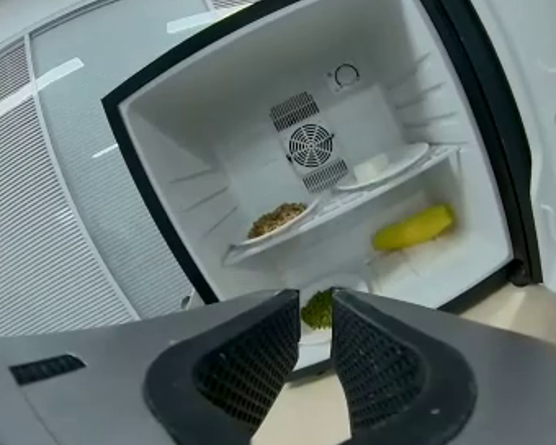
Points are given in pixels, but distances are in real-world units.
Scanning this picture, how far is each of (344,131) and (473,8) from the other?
304mm

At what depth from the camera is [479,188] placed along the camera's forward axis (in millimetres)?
260

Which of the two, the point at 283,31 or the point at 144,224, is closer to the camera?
the point at 283,31

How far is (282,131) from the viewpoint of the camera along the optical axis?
0.438 meters

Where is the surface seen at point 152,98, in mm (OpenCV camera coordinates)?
(-159, -145, 269)

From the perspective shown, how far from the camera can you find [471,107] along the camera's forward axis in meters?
0.204

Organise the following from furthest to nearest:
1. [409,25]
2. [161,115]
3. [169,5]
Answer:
[169,5] → [161,115] → [409,25]

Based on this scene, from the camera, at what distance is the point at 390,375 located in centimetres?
7.2

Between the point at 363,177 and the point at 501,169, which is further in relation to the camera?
the point at 363,177

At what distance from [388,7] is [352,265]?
44.2 centimetres

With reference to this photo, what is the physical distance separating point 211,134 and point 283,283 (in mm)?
319

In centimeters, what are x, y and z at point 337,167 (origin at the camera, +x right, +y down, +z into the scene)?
(11.2, -10.2, 44.6)

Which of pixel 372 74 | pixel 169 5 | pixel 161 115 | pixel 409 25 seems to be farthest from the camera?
pixel 169 5

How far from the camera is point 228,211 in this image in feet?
1.386

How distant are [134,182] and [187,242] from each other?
3.76 inches

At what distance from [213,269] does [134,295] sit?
1.149 metres

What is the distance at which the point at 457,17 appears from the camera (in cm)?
14.3

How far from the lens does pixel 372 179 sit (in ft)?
1.046

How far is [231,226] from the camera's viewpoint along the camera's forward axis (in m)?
0.410

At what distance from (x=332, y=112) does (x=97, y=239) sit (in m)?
1.291

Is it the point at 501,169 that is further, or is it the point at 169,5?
the point at 169,5

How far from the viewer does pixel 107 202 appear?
1148mm

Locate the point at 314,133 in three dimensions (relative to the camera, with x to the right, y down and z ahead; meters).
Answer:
(0.065, -0.161, 0.423)
